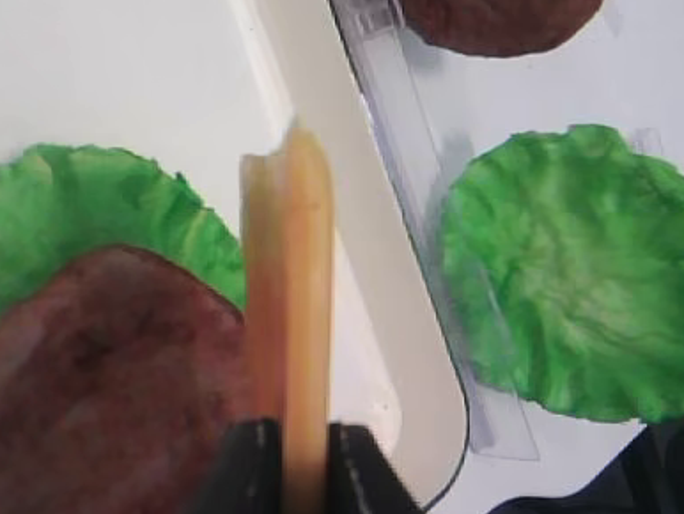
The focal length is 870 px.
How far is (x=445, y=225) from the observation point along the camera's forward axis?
33.0 cm

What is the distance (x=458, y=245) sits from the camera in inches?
12.97

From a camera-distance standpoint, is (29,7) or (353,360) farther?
(353,360)

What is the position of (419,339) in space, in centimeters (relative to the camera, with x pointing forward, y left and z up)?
(30.8, -2.7, -2.9)

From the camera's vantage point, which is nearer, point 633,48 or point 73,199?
point 73,199

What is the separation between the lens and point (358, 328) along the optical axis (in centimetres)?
31.0

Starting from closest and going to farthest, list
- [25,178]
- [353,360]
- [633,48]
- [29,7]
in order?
[25,178] → [29,7] → [353,360] → [633,48]

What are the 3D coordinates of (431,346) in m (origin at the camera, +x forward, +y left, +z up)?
(0.307, -0.031, -0.031)

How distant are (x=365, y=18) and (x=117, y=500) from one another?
192mm

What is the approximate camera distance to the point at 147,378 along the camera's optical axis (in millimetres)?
209

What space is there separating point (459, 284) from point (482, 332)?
0.020 metres

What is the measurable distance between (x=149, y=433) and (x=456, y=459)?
134 mm

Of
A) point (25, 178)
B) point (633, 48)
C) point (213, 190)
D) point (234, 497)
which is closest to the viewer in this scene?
point (234, 497)

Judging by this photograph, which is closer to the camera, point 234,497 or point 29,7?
point 234,497

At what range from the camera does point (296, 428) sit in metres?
0.101

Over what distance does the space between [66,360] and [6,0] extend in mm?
105

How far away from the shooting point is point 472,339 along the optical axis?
33.1 cm

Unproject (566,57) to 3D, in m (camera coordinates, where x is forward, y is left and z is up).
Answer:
(0.404, -0.102, 0.091)

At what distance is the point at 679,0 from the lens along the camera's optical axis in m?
0.469

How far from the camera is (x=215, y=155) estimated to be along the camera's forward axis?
0.898ft

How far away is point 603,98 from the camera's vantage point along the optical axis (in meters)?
0.420

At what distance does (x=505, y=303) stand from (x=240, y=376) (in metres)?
0.147

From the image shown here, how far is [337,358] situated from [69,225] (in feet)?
0.383
